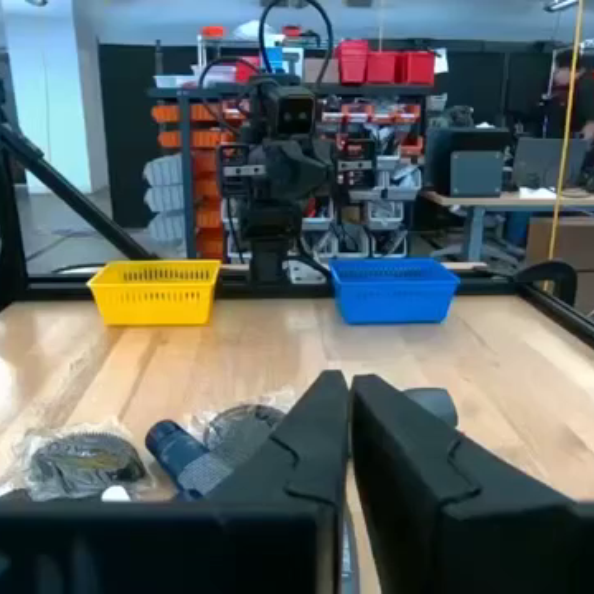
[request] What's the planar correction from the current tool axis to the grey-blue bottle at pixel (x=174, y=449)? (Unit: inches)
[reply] left by 3.6 in, down by 6.8 in
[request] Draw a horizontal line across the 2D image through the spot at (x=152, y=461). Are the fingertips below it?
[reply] no
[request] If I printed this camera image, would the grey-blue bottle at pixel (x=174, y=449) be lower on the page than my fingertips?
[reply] yes
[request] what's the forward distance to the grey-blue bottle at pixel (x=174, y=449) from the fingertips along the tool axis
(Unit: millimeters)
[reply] approximately 223 mm
